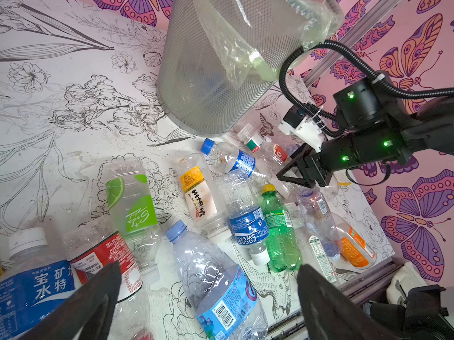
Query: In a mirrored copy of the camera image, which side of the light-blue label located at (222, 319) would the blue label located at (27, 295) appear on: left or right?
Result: right
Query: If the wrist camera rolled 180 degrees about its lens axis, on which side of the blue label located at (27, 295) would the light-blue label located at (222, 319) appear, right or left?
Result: left
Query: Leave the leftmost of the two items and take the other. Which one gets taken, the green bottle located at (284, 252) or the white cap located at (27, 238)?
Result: the green bottle
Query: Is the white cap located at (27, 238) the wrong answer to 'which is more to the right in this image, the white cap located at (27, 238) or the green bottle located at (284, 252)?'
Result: yes
